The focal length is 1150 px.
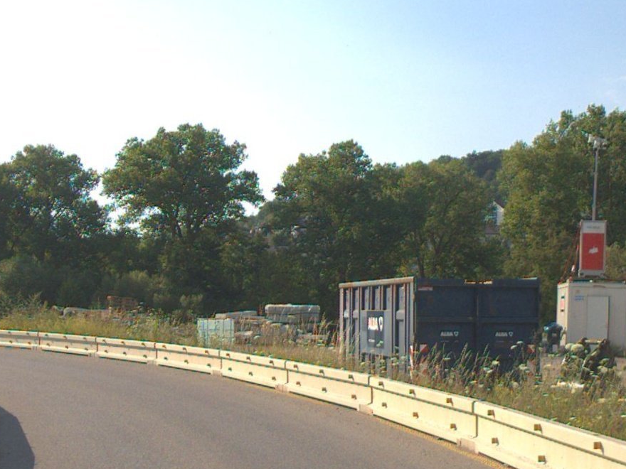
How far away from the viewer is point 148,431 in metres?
13.8

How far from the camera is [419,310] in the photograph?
853 inches

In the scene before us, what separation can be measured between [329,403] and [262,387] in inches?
121

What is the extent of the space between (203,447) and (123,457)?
1061 millimetres

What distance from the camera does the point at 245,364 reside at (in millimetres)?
22280

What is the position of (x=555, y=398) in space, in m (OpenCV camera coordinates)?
(2.58, 1.67, 12.24)

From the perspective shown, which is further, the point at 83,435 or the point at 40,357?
the point at 40,357

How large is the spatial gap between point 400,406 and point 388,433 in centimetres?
152

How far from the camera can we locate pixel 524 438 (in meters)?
10.8

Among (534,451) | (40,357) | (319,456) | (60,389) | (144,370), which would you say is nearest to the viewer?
(534,451)

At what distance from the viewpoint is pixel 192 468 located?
35.2 feet

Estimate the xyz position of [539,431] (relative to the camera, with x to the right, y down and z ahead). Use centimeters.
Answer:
(203, 168, 1021)

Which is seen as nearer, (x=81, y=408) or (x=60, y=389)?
(x=81, y=408)

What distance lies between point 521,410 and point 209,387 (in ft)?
32.9

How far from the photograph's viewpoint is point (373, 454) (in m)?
11.6

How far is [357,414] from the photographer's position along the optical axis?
51.3ft

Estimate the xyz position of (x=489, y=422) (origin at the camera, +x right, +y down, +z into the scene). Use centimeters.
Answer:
(183, 186, 1183)

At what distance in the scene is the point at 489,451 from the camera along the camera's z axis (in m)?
11.4

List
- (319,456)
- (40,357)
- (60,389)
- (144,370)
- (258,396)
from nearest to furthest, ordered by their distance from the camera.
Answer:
(319,456) < (258,396) < (60,389) < (144,370) < (40,357)

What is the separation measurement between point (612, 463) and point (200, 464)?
4039mm

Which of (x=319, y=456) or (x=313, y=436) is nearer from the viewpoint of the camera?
(x=319, y=456)

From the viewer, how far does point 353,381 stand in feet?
55.2

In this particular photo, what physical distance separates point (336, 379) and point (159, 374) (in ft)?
23.7
